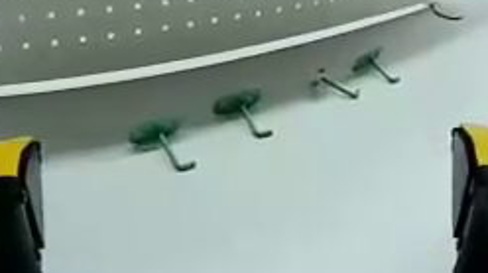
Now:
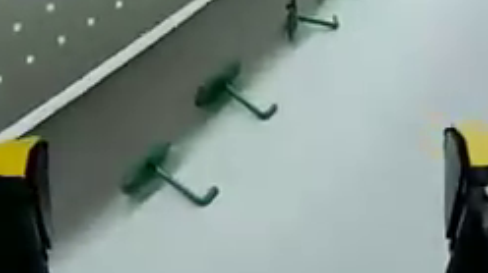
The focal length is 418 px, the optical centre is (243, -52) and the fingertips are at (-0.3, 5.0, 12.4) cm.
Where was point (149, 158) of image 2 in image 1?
[158, 126]
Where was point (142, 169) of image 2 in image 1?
[149, 132]
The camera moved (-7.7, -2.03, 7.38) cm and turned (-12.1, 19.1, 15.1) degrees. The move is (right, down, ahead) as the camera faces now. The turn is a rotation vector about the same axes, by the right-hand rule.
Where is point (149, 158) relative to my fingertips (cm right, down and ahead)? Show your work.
In image 1: (158, 126)
Lens distortion: too large to triangulate
Estimated depth ≈ 21.2 cm
Right of the camera ≈ -5.4 cm
Down from the camera ≈ 12.0 cm
From the fingertips = (right, down, depth) - fingertips = (-5.4, 12.0, 21.2) - (-0.3, 5.0, 12.4) = (-5.1, 7.0, 8.8) cm
Between the fingers? no
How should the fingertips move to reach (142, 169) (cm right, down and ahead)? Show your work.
In image 1: (149, 132)
Lens distortion: too large to triangulate
Estimated depth ≈ 20.8 cm
Right of the camera ≈ -5.7 cm
Down from the camera ≈ 12.6 cm
From the fingertips = (right, down, depth) - fingertips = (-5.7, 12.6, 20.8) - (-0.3, 5.0, 12.4) = (-5.4, 7.6, 8.4) cm
Between the fingers? no
